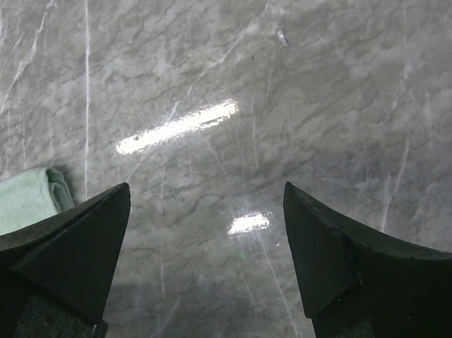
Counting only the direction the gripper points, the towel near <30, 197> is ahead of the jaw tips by 5.3 centimeters.
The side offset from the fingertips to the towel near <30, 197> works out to 15.6 centimeters left.
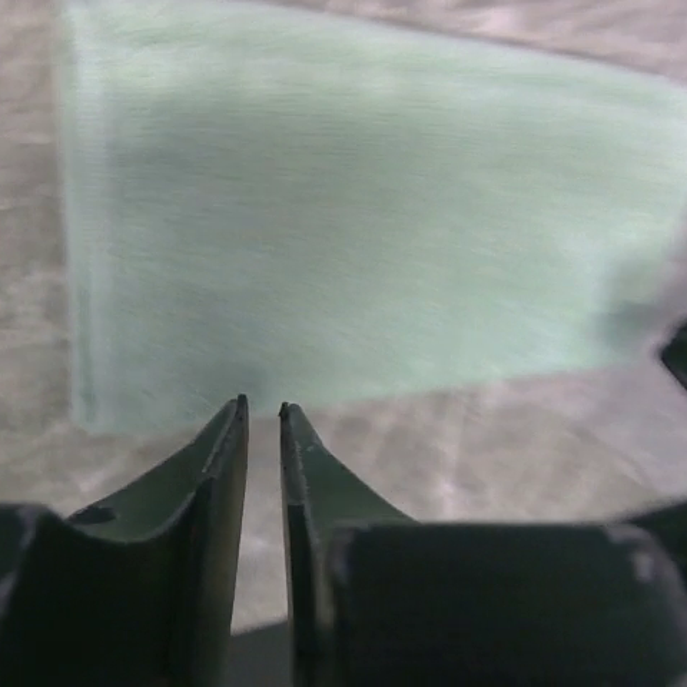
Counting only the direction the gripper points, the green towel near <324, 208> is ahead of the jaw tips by 7.7 centimeters.
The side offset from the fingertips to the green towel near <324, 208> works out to 1.8 centimeters right.
